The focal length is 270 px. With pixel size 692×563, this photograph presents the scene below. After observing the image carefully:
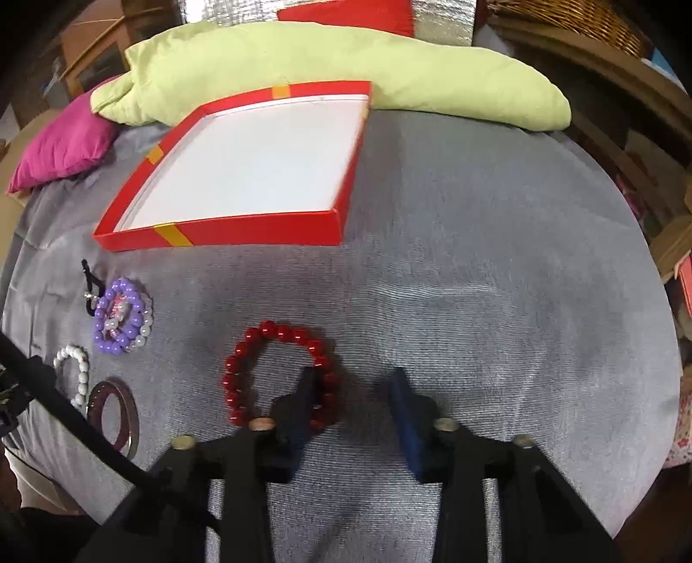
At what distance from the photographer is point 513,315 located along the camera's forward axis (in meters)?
0.136

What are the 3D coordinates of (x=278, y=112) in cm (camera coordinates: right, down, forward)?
(-9.4, -25.1, 27.1)

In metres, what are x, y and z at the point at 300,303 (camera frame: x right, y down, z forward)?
(-0.028, -0.001, 0.145)

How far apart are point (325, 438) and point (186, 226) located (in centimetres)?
15.7

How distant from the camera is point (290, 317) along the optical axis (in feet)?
0.464

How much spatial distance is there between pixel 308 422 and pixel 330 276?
8.6cm

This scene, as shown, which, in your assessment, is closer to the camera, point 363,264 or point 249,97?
point 363,264

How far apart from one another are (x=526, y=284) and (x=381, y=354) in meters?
0.108

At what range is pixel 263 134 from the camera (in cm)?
24.1

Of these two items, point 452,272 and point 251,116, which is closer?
point 452,272

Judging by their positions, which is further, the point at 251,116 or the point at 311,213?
the point at 251,116

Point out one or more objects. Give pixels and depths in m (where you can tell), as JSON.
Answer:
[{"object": "red box", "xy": [216, 229], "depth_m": 0.154}, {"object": "red bead bracelet", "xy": [279, 376]}, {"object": "light green cushion", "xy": [328, 69]}]

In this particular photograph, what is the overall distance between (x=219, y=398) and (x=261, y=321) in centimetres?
4.8

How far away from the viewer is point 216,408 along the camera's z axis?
0.389 ft

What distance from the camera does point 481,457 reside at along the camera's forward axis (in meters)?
0.060

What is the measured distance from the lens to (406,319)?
0.138m

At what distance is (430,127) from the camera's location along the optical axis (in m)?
0.253

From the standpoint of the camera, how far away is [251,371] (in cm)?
12.8
